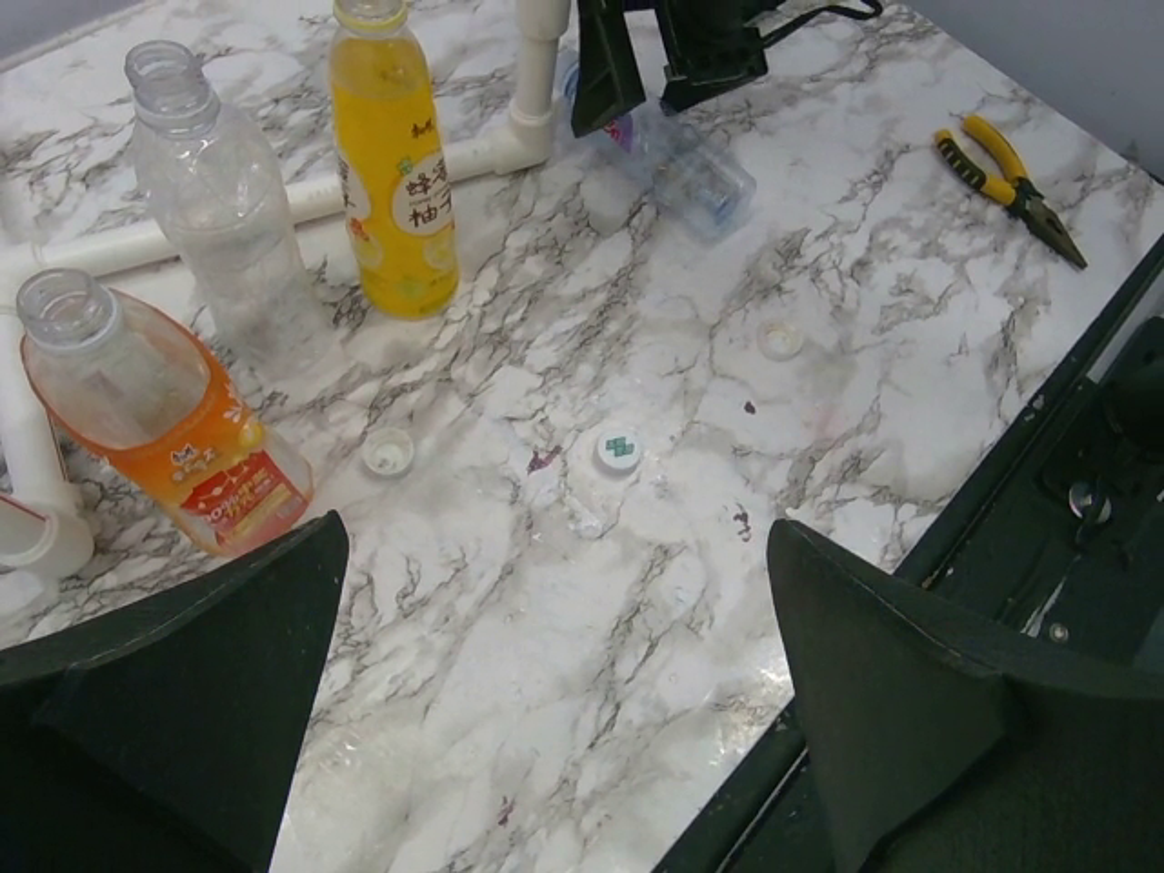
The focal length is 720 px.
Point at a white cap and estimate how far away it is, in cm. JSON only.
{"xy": [621, 446], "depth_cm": 45.7}
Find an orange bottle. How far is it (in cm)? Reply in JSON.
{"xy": [122, 377], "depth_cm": 27.4}
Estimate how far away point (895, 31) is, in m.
0.662
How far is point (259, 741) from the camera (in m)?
0.110
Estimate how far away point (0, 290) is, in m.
0.425
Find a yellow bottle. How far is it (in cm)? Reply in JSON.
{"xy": [393, 173], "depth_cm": 36.6}
